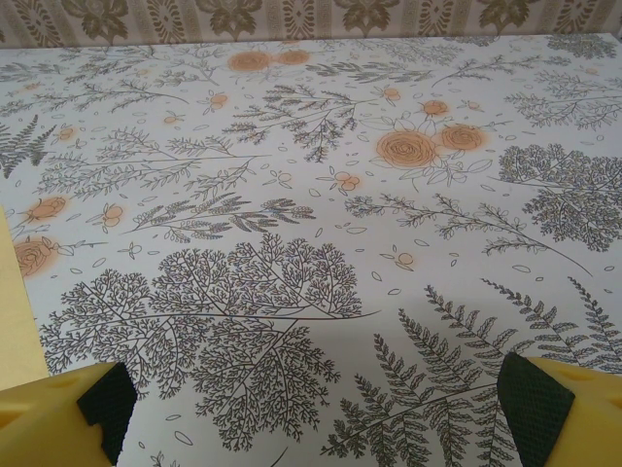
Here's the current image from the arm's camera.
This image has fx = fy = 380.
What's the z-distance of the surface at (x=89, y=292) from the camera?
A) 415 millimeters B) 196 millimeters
B
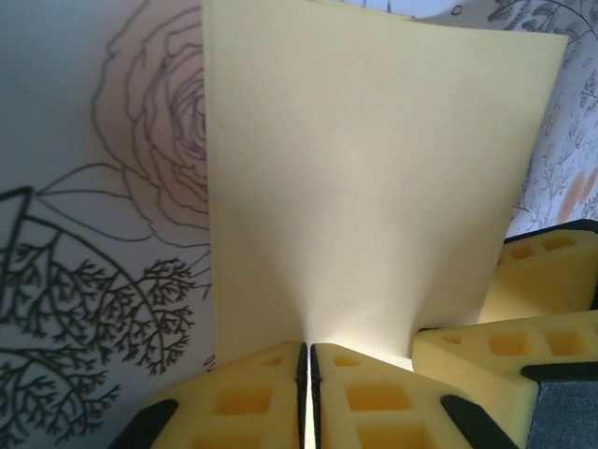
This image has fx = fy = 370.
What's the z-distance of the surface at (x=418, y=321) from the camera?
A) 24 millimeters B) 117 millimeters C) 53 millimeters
B
